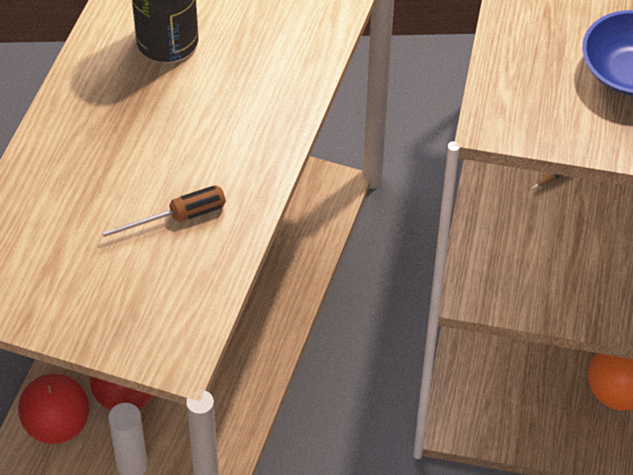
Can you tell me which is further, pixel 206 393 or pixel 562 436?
pixel 562 436

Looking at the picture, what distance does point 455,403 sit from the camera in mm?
1675

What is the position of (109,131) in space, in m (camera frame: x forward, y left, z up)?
(1.487, 0.170, 0.087)

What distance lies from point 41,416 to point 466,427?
38.5 cm

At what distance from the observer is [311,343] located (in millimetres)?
1726

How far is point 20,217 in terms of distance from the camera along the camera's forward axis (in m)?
1.437

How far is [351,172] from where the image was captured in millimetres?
1827

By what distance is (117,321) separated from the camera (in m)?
1.382

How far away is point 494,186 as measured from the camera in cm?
153.9

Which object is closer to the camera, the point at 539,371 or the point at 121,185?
the point at 121,185

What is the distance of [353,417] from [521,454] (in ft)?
0.522

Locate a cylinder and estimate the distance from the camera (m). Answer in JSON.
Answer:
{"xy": [128, 439], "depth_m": 1.569}

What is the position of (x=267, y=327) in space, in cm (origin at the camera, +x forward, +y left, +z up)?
(172.2, 4.7, -8.5)

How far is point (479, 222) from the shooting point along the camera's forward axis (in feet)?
4.978

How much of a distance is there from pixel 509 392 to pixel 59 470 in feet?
1.372

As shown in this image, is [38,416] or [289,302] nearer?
[38,416]

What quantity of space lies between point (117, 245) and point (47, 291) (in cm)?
6.7

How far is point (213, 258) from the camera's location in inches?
55.75
